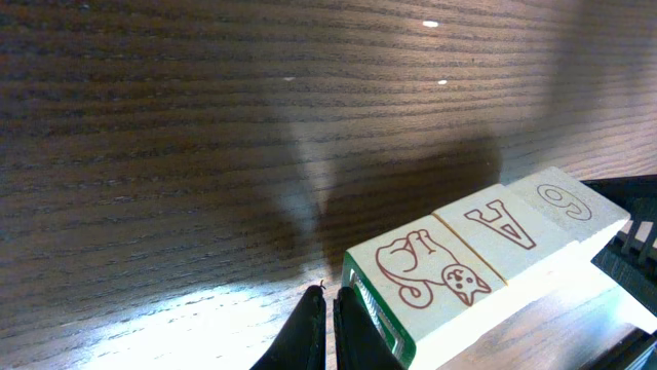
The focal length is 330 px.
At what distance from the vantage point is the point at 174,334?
0.088 meters

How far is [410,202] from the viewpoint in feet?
0.375

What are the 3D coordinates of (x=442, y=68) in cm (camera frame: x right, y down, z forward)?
(3.3, -3.5, 9.9)

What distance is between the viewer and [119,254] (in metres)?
0.073

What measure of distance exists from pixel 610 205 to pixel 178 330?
0.137 metres

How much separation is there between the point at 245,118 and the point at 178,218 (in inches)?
1.09

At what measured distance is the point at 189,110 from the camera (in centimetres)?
6.9

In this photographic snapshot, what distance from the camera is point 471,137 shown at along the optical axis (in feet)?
0.385

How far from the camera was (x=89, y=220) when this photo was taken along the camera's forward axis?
0.067 m

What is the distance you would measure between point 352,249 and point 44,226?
0.216 ft

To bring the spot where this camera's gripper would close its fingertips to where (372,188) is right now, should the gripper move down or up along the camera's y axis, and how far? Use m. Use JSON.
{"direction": "up", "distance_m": 0.033}

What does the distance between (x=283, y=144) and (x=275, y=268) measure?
0.037m

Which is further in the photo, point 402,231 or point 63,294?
point 402,231

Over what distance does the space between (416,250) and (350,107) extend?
0.041m

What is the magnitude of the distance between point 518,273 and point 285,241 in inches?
2.41

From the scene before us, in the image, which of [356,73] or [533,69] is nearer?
[356,73]

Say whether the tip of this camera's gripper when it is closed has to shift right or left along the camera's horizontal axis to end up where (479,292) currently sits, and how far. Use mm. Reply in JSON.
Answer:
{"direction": "right", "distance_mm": 37}

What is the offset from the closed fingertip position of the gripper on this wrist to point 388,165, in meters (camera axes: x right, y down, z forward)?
(0.019, -0.040, 0.008)

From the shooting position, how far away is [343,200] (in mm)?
99

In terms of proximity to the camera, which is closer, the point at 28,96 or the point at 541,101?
the point at 28,96

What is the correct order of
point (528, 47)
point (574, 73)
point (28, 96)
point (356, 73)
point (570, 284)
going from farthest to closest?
point (570, 284) → point (574, 73) → point (528, 47) → point (356, 73) → point (28, 96)

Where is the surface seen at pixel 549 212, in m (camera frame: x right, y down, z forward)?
(0.069, 0.008, 0.104)

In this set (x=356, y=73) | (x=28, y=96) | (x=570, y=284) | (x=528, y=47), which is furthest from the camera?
(x=570, y=284)

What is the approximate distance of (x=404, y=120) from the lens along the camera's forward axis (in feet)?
0.326

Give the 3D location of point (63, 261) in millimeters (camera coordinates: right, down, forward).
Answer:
(-55, 16, 68)

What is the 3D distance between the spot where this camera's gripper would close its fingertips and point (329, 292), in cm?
1.6

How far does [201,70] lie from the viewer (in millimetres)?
67
